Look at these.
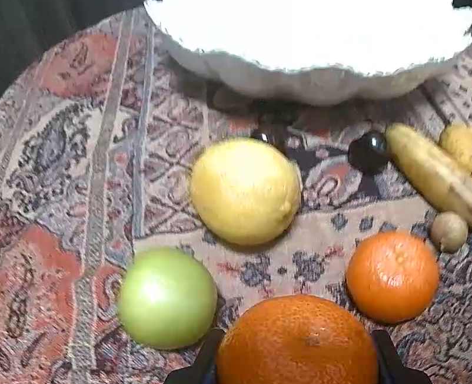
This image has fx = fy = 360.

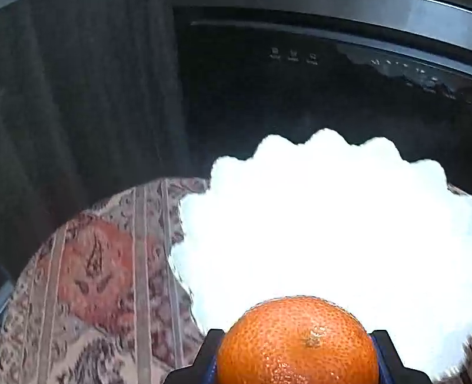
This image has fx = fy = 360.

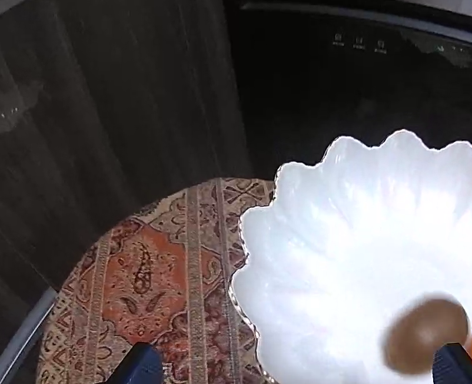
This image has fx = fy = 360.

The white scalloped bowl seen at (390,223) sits 12.5 in from the camera.
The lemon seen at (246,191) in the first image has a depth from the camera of 6.9 in.
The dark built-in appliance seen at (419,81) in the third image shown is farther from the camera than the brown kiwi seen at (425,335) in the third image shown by 7.8 in.
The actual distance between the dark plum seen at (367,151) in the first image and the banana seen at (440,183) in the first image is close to 2.0 in.
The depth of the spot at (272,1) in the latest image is 17.5 in.
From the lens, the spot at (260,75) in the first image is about 8.7 in away.
